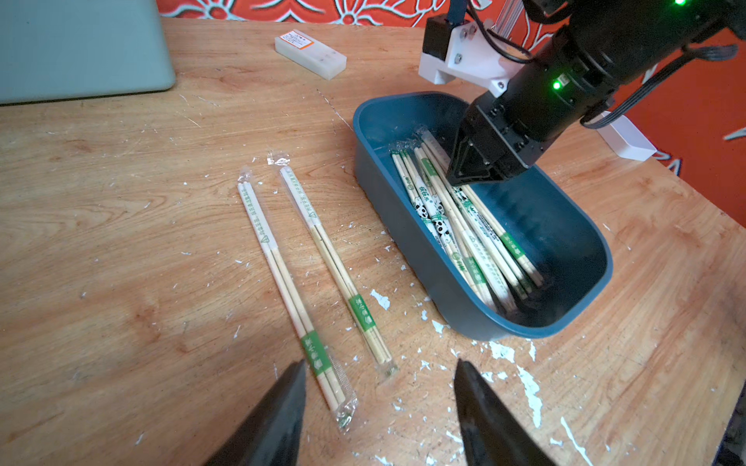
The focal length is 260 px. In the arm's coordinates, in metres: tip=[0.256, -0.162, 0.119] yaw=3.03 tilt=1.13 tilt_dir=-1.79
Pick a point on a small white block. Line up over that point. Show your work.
Small white block: at (311, 54)
Where the gripper would land: (343, 402)
Gap right in the picture ≈ -0.078 m
Gap up in the picture ≈ 0.398 m
Picture right, in the arm's axes = (cos(yaw), sin(yaw)) = (cos(3.03), sin(3.03)) = (-0.994, 0.111)
Picture up, in the arm's axes = (-sin(yaw), cos(yaw)) = (-0.111, -0.994)
Move = gap right × picture right + gap up × picture up = -0.078 × (-0.994, 0.111) + 0.398 × (-0.111, -0.994) = (0.033, -0.404) m
Target = tip + move = (0.256, -0.162) + (0.033, -0.404) = (0.289, -0.566) m
Length of the move = √(0.033² + (-0.404)²) = 0.405 m
Already lined up (within 0.02 m)? 0.405 ≥ 0.02, so no
